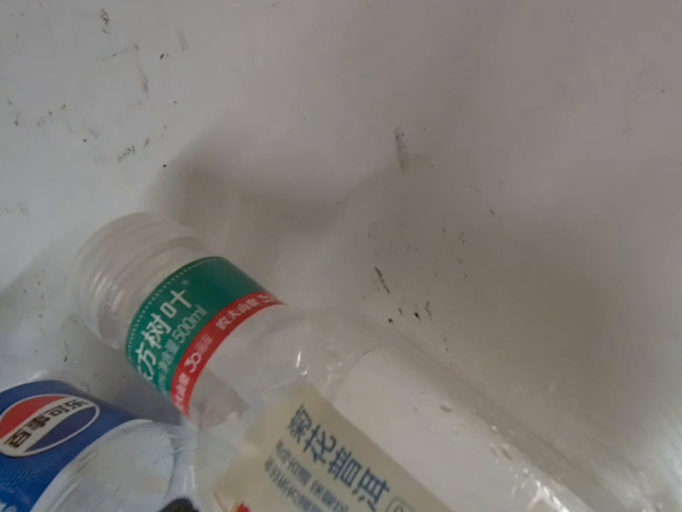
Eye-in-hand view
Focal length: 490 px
Looking through the camera, point (513, 134) is about 160 millimeters away.
Between point (624, 22) and point (189, 196), the lens is nearest to point (624, 22).
Measured from the camera, point (610, 31) is 149 millimeters away.
The camera depth at point (414, 254) is 173 millimeters.
The photo places point (423, 191) at a depth of 173 millimeters.
From point (610, 31) to point (513, 134) it is 44 millimeters.
